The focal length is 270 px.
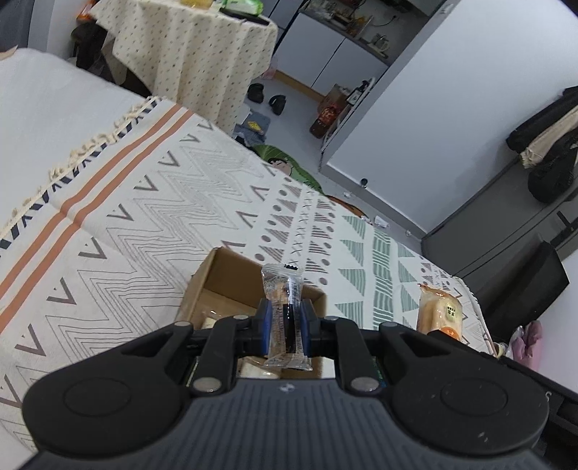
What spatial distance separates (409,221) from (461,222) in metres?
0.379

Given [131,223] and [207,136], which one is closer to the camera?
[131,223]

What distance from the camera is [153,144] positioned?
48.2cm

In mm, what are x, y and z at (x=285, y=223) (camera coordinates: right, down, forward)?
(-1, -35, 543)

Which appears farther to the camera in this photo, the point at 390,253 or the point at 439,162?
the point at 439,162

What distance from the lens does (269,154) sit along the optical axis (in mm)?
1473

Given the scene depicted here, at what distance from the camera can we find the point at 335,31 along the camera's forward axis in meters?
1.861

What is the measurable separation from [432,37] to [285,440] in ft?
5.043

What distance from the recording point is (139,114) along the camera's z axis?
472mm

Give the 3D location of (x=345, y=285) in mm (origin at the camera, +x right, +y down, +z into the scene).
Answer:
(116, 87, 515)

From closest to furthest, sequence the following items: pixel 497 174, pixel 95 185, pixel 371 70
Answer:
pixel 95 185 → pixel 497 174 → pixel 371 70

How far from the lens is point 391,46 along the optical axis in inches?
83.17

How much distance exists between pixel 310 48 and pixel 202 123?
2.135 m

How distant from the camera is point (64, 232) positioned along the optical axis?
0.977 feet

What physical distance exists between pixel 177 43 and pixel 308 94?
2154 mm

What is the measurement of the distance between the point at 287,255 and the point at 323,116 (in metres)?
1.587

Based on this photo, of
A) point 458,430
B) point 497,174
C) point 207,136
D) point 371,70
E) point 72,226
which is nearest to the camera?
point 458,430

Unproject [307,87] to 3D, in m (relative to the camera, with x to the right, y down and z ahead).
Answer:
(0.209, -1.499, 2.325)

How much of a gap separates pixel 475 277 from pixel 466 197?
0.580 metres

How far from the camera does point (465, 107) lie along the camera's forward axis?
1.097 meters

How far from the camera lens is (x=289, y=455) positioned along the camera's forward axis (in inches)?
1.51

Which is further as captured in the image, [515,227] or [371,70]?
[371,70]

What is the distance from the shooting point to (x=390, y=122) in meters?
1.307
